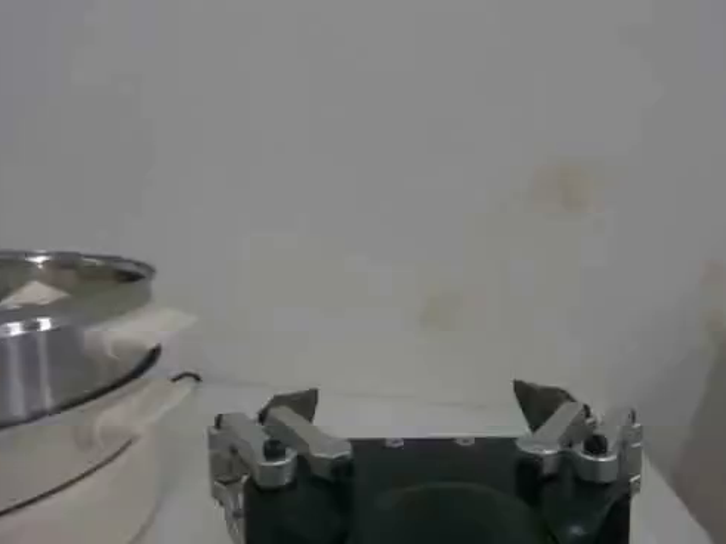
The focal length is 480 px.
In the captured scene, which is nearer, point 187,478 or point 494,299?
point 187,478

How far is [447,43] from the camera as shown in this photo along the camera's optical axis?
0.626m

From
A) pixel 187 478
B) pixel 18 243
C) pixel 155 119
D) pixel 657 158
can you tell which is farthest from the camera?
pixel 18 243

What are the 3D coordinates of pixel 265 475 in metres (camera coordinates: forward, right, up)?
(0.119, -0.024, -0.050)

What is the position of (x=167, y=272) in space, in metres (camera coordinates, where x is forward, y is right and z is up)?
(0.744, -0.292, -0.001)

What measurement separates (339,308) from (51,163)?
1.596ft

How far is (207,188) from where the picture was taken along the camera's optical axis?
71.5cm

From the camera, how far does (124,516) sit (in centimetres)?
39.3

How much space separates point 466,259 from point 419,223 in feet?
0.268

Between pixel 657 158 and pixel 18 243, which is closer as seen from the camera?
pixel 657 158

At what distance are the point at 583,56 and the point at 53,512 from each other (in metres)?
0.707

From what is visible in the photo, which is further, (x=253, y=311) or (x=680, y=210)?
(x=253, y=311)

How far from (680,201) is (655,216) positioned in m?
0.036

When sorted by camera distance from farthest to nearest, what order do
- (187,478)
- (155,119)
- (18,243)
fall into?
(18,243), (155,119), (187,478)

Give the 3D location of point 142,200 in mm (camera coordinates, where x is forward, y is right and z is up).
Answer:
(735, -325, 106)

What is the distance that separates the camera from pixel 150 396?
38.9 centimetres

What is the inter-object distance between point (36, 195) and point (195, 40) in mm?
344

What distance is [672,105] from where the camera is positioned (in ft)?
1.924

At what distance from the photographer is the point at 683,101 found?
583mm

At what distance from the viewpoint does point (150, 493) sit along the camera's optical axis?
43.2 cm

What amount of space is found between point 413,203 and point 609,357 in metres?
0.346

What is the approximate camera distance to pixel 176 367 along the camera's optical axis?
0.761m

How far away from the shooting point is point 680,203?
601mm
